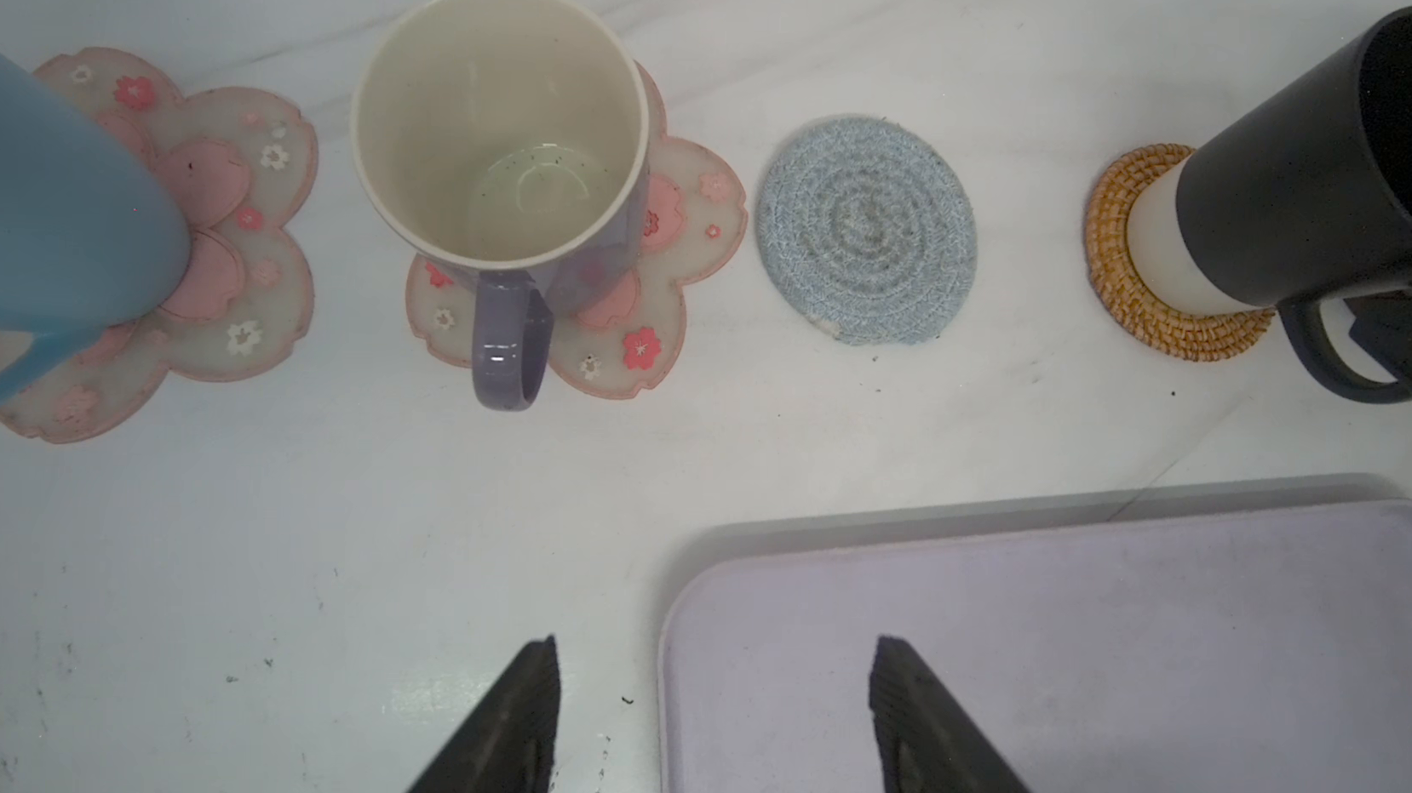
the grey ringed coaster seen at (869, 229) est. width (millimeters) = 108
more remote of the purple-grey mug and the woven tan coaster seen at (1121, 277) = woven tan coaster
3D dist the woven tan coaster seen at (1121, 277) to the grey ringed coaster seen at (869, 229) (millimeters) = 129
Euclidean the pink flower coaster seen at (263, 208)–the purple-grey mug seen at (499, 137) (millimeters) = 105
